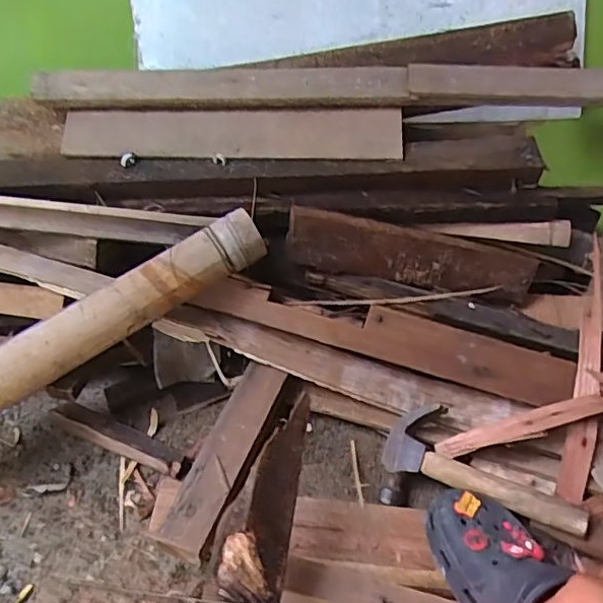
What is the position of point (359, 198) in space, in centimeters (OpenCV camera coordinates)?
(7.5, -13.2, 73.0)

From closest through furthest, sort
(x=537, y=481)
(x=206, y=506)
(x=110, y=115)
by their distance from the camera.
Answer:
1. (x=206, y=506)
2. (x=537, y=481)
3. (x=110, y=115)

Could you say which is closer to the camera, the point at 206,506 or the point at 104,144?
the point at 206,506

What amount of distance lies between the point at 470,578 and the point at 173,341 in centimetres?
42.3

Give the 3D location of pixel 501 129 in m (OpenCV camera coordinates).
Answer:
(0.277, -0.237, 0.785)

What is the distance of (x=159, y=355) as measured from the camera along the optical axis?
71.1 centimetres

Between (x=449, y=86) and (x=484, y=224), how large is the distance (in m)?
0.18

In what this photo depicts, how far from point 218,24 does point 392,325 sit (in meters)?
0.46

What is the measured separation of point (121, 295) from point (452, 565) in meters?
0.44

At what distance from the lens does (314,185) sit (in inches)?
28.31

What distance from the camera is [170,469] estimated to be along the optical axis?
67.8cm

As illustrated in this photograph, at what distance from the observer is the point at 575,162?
866 mm

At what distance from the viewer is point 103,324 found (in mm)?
626

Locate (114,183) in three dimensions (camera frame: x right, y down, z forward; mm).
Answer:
(-235, -148, 708)

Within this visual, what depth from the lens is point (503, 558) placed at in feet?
1.69

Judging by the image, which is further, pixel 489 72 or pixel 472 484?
pixel 489 72

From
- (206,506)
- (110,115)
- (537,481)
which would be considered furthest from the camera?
(110,115)

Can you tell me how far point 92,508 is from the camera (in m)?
0.67

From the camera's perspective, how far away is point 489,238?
2.407 ft

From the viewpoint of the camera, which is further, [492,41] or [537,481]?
[492,41]

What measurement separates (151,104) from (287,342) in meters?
0.35

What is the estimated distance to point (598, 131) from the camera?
79.7cm

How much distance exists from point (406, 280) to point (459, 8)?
365 millimetres
